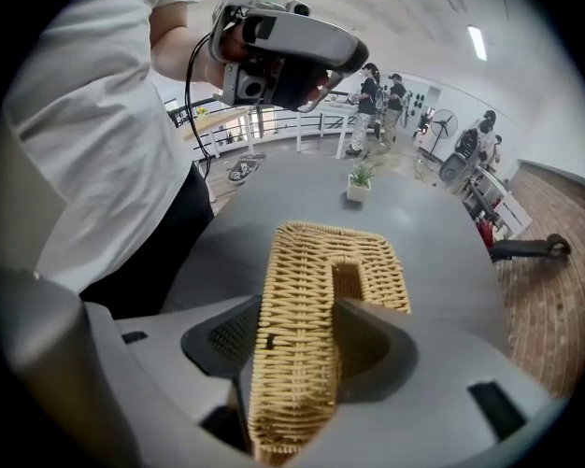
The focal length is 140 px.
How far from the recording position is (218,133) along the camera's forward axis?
2.12m

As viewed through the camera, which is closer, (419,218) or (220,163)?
(419,218)

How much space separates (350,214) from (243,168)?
1708 mm

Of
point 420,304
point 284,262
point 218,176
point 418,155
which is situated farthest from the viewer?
point 418,155

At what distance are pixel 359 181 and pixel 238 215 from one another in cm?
28.9

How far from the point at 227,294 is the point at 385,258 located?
227 mm

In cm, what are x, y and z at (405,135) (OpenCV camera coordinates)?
(352.9, -308.4, 312.2)

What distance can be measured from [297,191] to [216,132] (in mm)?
2831

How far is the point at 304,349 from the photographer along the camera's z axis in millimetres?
84

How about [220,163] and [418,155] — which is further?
[418,155]

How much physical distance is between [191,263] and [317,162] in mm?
467

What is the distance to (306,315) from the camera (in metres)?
0.10

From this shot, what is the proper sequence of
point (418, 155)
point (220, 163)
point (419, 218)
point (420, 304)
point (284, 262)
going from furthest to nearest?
point (418, 155) > point (220, 163) > point (419, 218) > point (420, 304) > point (284, 262)

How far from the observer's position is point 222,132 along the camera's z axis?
7.050 ft

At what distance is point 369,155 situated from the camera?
88.16 inches

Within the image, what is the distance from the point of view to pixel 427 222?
0.937ft

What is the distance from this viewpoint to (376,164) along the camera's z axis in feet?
6.63

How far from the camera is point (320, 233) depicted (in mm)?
151

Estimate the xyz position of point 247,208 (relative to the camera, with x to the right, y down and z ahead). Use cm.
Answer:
(-10.5, -5.8, 31.6)

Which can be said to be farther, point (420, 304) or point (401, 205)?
point (401, 205)

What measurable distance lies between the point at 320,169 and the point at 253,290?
39.1 centimetres

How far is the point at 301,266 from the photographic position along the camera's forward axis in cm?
12.5

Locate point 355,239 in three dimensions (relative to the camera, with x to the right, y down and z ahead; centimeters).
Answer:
(6.9, 0.6, 14.7)
